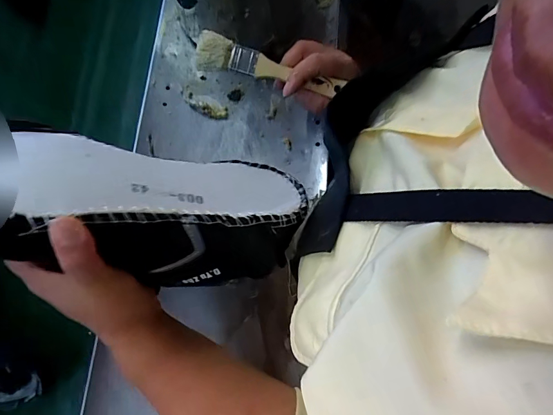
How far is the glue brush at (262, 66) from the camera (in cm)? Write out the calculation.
Edge pixels: (195, 48), (344, 86)
Real span across the line of sight: about 15.3 cm
Apparent span = sqrt((344 - 195)^2 + (86 - 48)^2) = 154 px
Focal length: about 370 px
Distance = focal length * real span / apparent span = 370 * 15.3 / 154 = 36.8 cm
